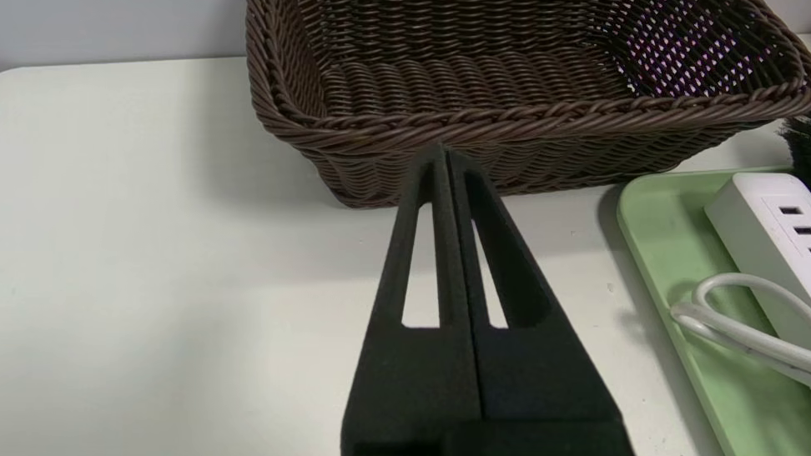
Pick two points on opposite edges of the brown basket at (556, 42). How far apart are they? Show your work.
Real size ≈ 29.5 cm
Opposite edges: (249, 72), (784, 25)
Size in the image = √((784 − 249)² + (72 − 25)²) = 537 px
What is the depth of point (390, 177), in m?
0.30
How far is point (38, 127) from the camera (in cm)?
37.3
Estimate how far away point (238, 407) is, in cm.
25.5
